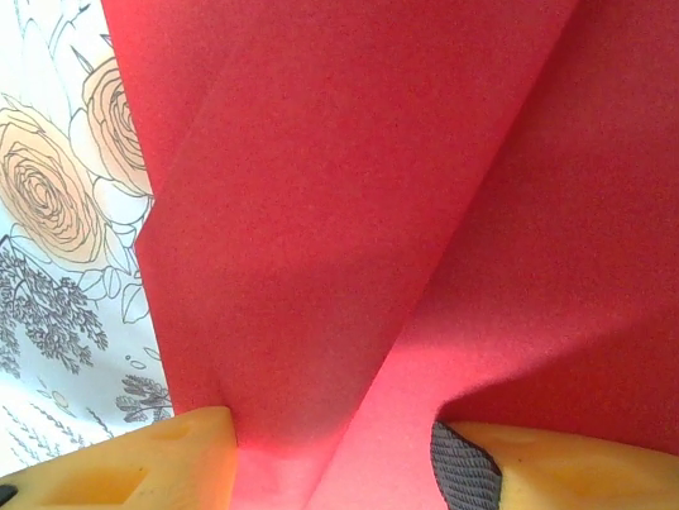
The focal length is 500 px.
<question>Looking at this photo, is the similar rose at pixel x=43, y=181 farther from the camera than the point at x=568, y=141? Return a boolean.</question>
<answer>True</answer>
